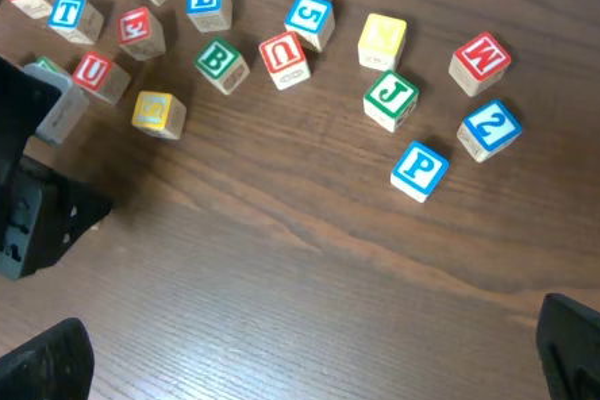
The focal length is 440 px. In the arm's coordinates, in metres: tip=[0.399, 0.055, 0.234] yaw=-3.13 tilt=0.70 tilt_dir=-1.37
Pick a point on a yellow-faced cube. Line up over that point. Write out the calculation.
Yellow-faced cube: pixel (381, 42)
Spot straight below the gripper: (352, 314)
Offset right in the picture ≈ 0.029 m
Offset up in the picture ≈ 0.200 m
Picture right, in the arm's axes = (cos(yaw), sin(yaw)) = (cos(-3.13), sin(-3.13)) = (-1.000, -0.012)
Picture up, in the arm's axes = (-sin(yaw), cos(yaw)) = (0.012, -1.000)
Move = offset right × picture right + offset up × picture up = 0.029 × (-1.000, -0.012) + 0.200 × (0.012, -1.000) = (-0.027, -0.200) m
Goal = tip + move = (0.399, 0.055) + (-0.027, -0.200) = (0.372, -0.145) m
Distance to move = √((-0.027)² + (-0.200)²) = 0.202 m
Already lined up (within 0.02 m)? 0.202 ≥ 0.02, so no
